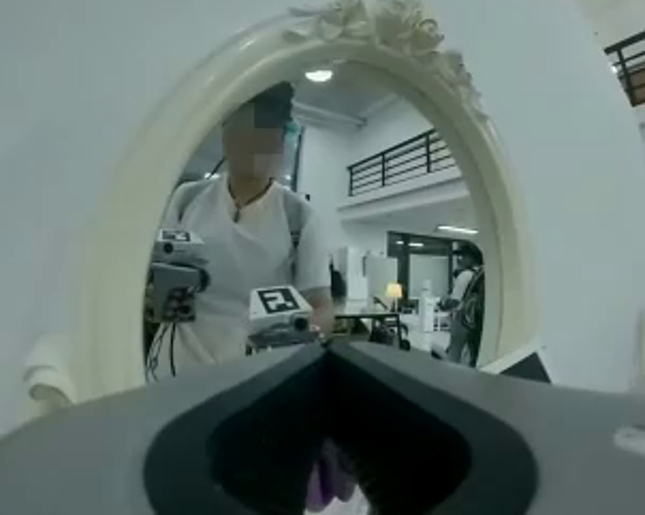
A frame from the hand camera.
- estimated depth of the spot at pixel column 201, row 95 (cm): 22.7
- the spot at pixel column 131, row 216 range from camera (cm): 21.4
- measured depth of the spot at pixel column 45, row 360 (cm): 18.8
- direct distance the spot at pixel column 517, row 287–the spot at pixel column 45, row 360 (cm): 53.5
